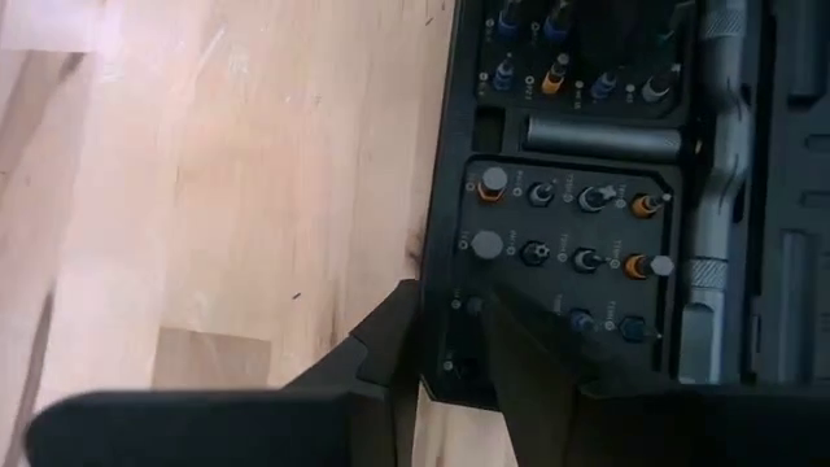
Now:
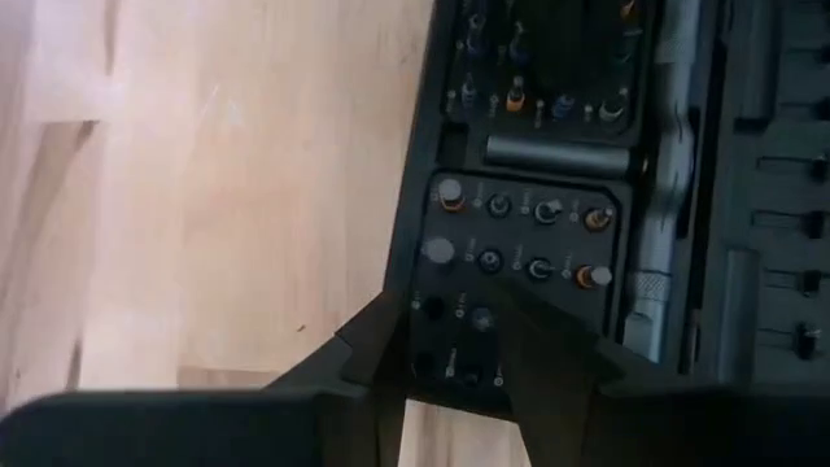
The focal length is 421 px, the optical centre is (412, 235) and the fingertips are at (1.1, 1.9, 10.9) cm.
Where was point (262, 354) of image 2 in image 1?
[254, 321]
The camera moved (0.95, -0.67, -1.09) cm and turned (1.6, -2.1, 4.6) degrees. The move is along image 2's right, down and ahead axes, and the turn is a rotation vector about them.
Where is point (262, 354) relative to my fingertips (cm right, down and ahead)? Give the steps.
Same point in image 1: (254, 321)
Lens distortion: small
With the camera's turn undone = (254, 321) rotated by (-1.6, 2.1, -4.6) degrees = (278, 344)
Parallax in x = 278 - 262 = 16 px
Pixels from centre = 278 - 412 = -134 px
Depth = (focal length × move right - pixels from centre × move ahead) / parallax = (421 × 0.95 - (-134) × (-1.09)) / 16 = (399.95 - 146.06) / 16 = 253.89 / 16 = 15.9 cm
Right of the camera = (x - centre x) × depth / focal length = (262 - 412) × 15.9 / 421 = -5.7 cm
Down from the camera = (y - centre y) × depth / focal length = (354 - 235) × 15.9 / 421 = 4.5 cm
Offset = (right, down, depth) - fingertips = (-5.7, 4.5, 15.9) - (1.1, 1.9, 10.9) = (-6.8, 2.6, 5.0) cm
Between the fingers? no
